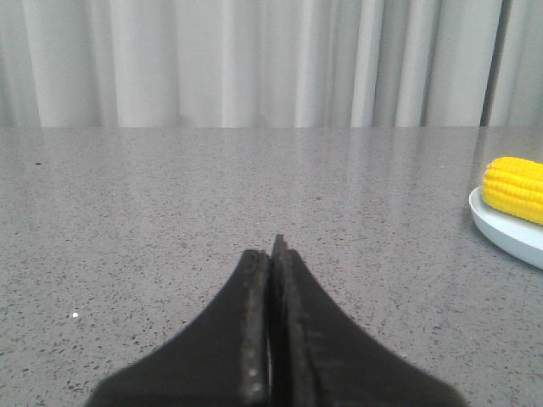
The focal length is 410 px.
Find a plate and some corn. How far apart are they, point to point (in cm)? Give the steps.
Plate: pixel (502, 233), depth ≈ 31.7 cm
Corn: pixel (513, 178), depth ≈ 37.1 cm
Gap in the image plane ≈ 5.8 cm
Depth gap = 37.1 - 31.7 = 5.4 cm
Distance = sqrt(gap in the image plane^2 + depth gap^2) = sqrt(5.8^2 + 5.4^2) = 7.9 cm
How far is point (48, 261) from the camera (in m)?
0.309
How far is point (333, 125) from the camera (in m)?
0.775
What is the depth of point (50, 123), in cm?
71.1
